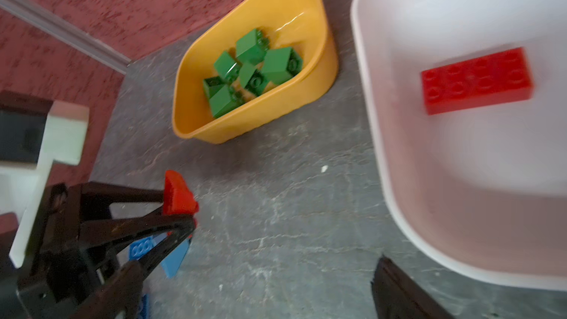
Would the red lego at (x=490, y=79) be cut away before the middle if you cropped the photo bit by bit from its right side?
yes
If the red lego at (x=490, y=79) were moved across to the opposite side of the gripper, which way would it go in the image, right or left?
left
